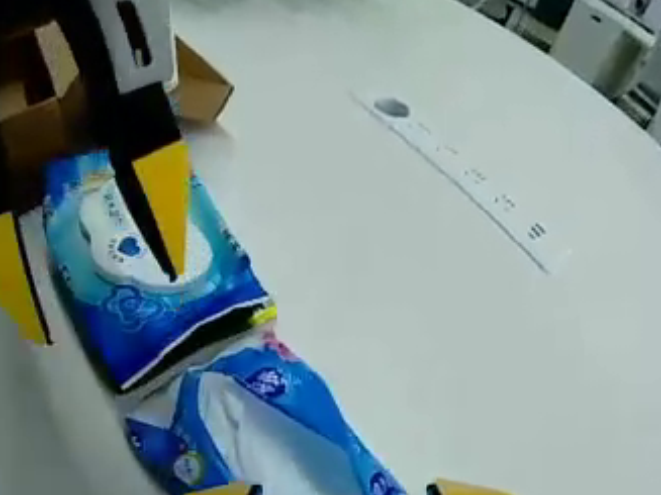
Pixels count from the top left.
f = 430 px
farther from camera: pixel (647, 148) or pixel (79, 91)?
=> Pixel (647, 148)
Camera-to-table at (585, 368) range?
=> Roughly 29.0 centimeters
checking depth order, pixel (457, 277) or pixel (379, 356) nearer the camera?
=> Pixel (379, 356)
For my depth test, please say which of pixel (641, 413) and pixel (659, 354) is the farther object.
=> Pixel (659, 354)
How far away from the viewer does pixel (160, 298) sit?
=> Roughly 22.4 centimeters
